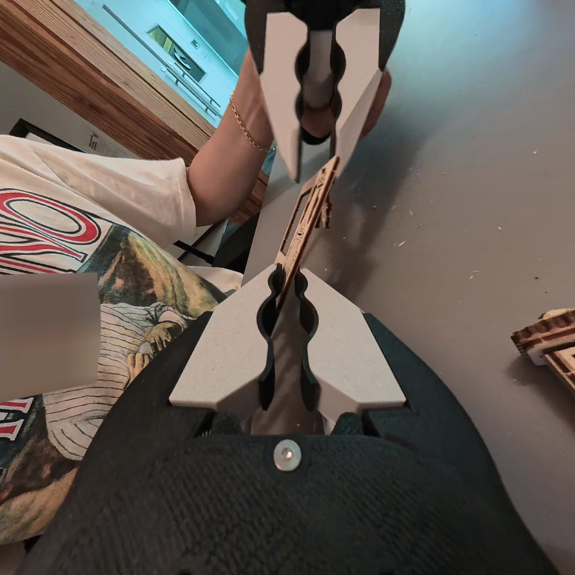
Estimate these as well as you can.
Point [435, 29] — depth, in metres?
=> 0.24 metres
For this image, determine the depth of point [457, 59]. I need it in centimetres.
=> 19 centimetres
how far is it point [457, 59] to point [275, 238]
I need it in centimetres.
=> 22 centimetres
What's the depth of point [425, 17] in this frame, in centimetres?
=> 27 centimetres
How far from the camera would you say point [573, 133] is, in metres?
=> 0.11 metres
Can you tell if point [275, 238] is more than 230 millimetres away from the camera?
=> Yes
